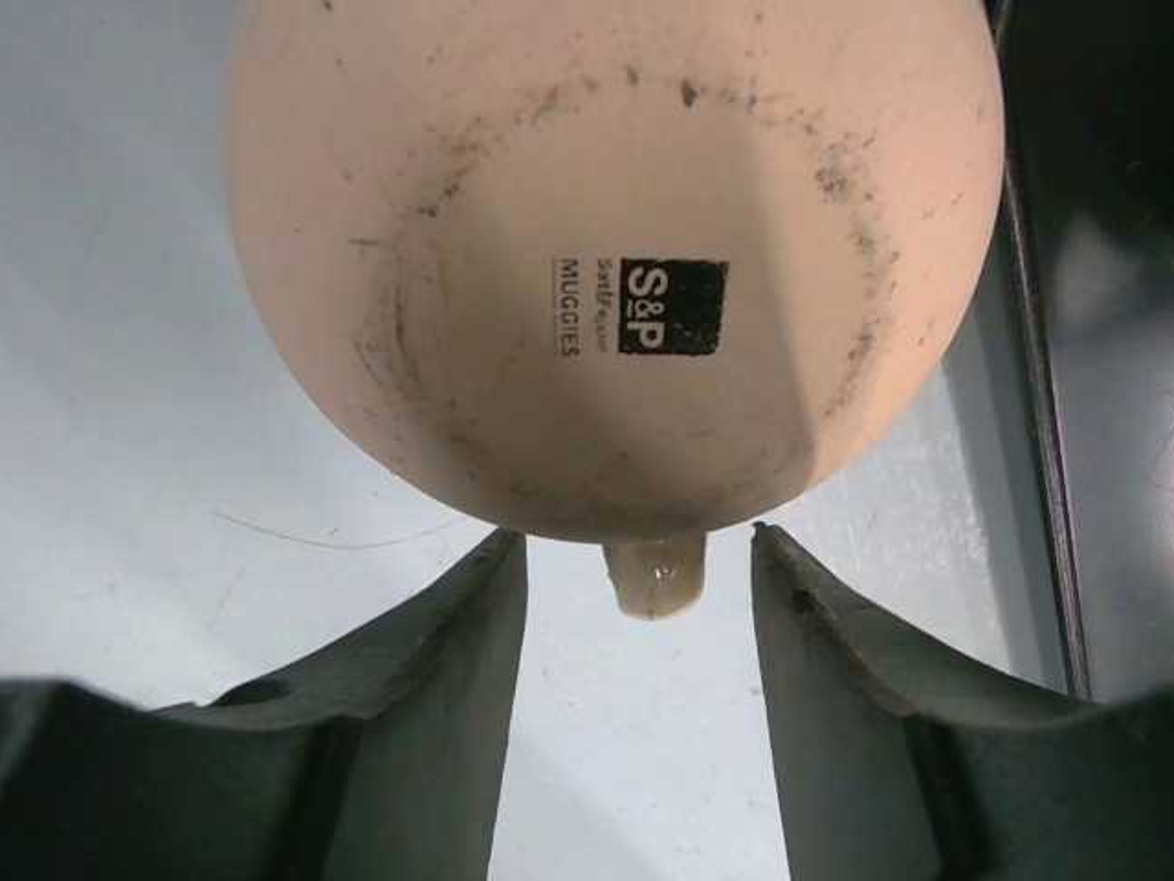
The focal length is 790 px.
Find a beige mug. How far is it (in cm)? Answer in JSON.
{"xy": [611, 215], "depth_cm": 7.3}
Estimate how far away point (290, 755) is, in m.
0.050
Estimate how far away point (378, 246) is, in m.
0.075
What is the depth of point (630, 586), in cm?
13.4
